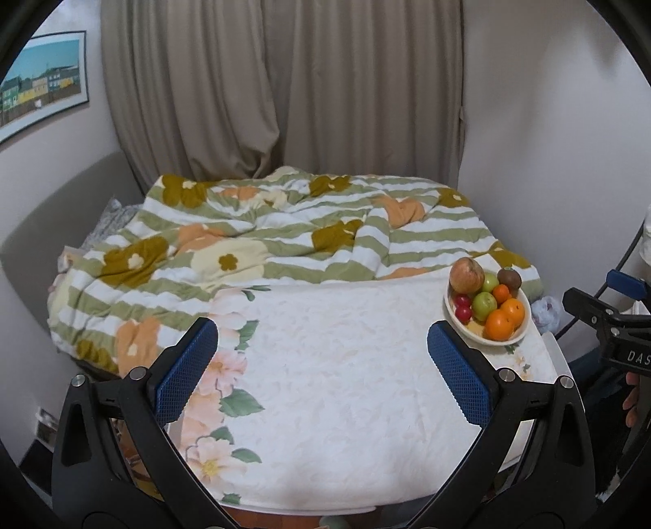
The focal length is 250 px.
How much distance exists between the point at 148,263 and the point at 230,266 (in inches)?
15.18

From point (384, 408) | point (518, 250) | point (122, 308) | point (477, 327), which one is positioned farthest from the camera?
point (518, 250)

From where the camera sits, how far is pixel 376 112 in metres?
1.26

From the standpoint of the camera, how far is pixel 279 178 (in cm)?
131.7

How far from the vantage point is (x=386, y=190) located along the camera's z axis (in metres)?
1.24

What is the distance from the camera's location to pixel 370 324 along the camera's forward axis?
1.385 feet

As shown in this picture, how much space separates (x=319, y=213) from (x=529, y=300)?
87.8 cm

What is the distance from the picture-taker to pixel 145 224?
918 millimetres

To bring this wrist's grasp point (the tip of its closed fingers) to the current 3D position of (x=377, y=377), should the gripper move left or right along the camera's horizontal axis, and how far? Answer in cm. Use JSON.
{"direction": "right", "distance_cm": 8.2}

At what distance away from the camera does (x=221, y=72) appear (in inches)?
38.62

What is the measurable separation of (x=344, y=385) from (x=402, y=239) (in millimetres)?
704

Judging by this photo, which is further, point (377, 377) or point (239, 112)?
point (239, 112)

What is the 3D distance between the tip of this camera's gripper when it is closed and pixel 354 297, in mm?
353

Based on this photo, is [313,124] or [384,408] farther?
[313,124]

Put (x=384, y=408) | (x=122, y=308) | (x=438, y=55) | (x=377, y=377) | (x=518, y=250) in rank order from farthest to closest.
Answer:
(x=438, y=55), (x=518, y=250), (x=122, y=308), (x=377, y=377), (x=384, y=408)

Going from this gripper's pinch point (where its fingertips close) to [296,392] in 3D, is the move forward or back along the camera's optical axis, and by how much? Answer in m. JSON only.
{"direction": "forward", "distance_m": 0.196}

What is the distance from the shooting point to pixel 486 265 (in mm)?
510

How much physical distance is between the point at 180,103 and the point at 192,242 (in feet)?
2.78

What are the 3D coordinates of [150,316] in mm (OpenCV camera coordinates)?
(-557, 216, 643)

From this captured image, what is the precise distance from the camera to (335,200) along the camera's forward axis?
1.15m

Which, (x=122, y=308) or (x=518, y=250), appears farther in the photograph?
(x=518, y=250)

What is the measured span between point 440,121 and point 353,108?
54.9 centimetres

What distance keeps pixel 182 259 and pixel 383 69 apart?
136.5 cm

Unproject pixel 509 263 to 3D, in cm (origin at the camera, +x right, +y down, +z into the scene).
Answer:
(58.4, 4.5, 63.4)

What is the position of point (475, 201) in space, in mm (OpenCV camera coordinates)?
(863, -271, 1233)

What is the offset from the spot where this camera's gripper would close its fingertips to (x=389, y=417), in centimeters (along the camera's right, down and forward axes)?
(9.3, 20.4, 15.7)

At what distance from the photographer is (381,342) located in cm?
39.3
